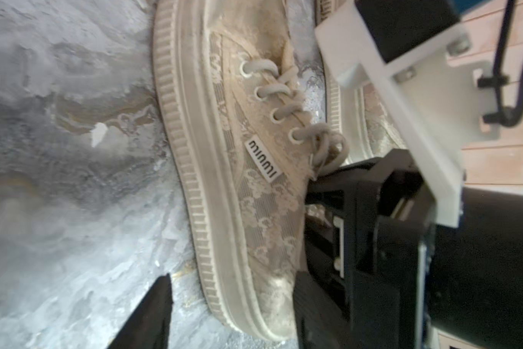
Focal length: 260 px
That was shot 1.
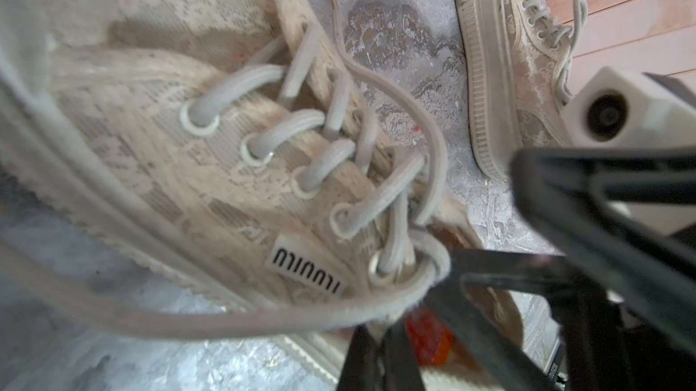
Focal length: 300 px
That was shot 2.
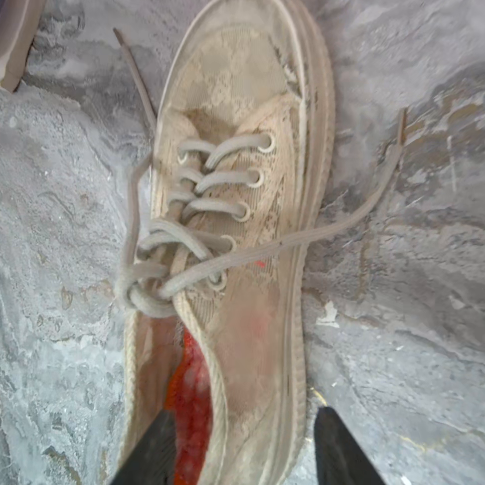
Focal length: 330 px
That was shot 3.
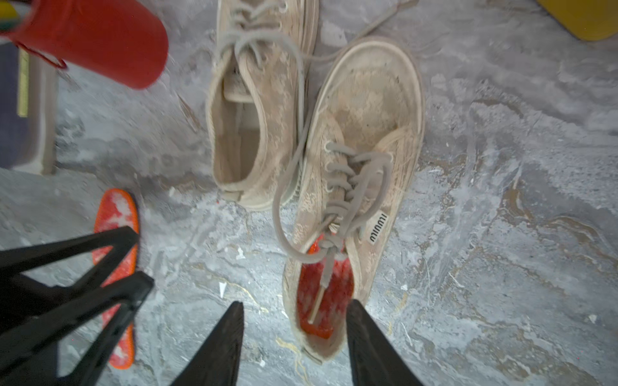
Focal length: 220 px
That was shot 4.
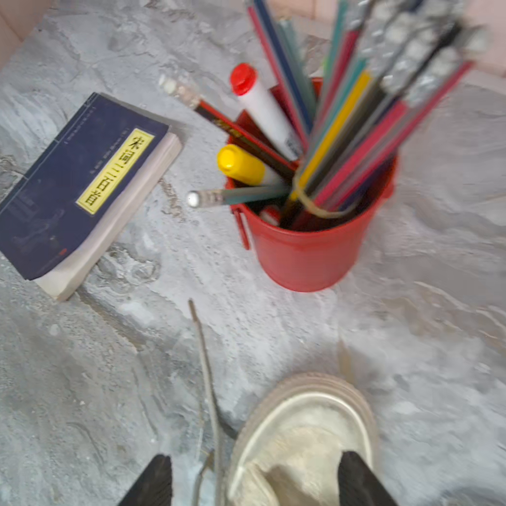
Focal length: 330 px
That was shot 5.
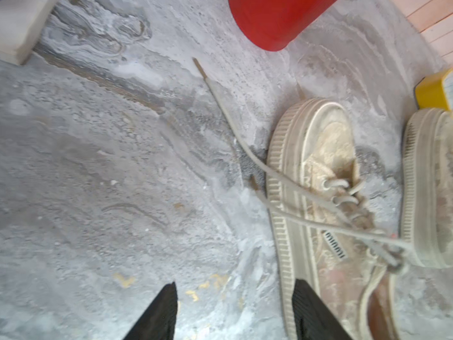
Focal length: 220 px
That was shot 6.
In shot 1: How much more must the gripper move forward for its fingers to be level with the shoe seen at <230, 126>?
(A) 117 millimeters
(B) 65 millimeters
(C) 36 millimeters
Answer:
(B) 65 millimeters
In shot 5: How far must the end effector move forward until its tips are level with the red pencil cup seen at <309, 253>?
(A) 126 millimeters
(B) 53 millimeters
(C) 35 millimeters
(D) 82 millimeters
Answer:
(A) 126 millimeters
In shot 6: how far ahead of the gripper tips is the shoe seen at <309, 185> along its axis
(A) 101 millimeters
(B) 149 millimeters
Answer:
(A) 101 millimeters
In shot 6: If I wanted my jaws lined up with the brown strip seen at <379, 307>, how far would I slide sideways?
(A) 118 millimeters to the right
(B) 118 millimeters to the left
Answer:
(A) 118 millimeters to the right
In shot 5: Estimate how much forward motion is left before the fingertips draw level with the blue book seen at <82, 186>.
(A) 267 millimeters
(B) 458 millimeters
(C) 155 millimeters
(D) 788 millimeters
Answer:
(A) 267 millimeters
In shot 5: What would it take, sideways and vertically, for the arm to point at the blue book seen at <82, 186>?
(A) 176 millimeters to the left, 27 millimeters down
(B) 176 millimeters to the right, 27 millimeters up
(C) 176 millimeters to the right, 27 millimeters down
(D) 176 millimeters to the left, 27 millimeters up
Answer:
(D) 176 millimeters to the left, 27 millimeters up
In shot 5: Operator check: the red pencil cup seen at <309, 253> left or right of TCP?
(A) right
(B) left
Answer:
(A) right
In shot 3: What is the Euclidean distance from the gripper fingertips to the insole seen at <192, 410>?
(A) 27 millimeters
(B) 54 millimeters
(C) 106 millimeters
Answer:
(B) 54 millimeters
